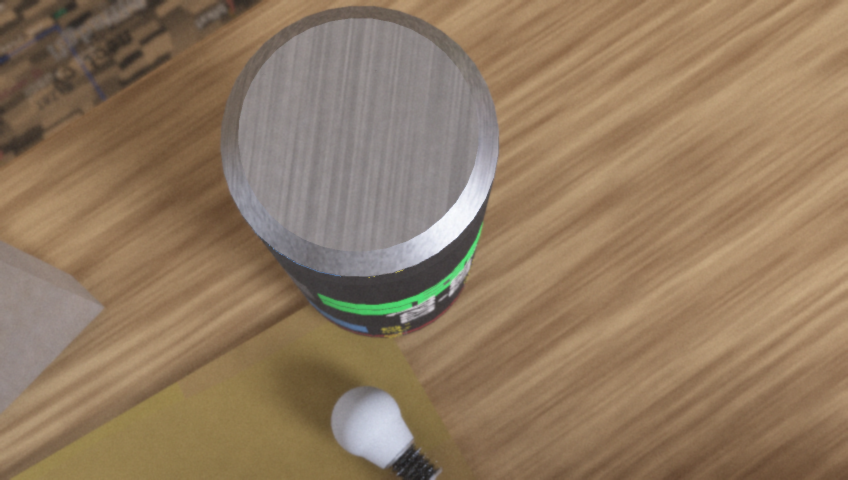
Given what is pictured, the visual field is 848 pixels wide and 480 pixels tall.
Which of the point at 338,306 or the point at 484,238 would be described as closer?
the point at 338,306

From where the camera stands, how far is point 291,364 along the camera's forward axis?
13.91 inches

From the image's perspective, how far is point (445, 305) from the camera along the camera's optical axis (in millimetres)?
331

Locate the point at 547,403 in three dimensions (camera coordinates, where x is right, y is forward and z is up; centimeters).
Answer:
(3.6, 35.4, -4.8)

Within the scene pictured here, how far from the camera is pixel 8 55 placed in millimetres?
1182

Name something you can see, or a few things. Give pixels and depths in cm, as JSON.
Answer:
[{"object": "can", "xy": [364, 164], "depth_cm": 22.6}]

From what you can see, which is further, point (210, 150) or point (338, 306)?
point (210, 150)

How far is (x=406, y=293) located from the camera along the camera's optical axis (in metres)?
0.26

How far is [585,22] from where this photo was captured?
14.73 inches

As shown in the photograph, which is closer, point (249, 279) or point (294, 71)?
point (294, 71)

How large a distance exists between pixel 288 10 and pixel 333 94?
15.5 cm

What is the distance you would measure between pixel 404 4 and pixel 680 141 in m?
0.09

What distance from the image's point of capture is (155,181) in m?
0.37

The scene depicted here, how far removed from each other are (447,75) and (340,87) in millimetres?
20

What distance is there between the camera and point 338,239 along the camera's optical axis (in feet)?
0.73

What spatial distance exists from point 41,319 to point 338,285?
0.11 meters

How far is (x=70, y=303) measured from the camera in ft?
1.08

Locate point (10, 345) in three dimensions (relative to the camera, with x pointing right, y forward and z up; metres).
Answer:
(-0.107, 0.315, -0.027)
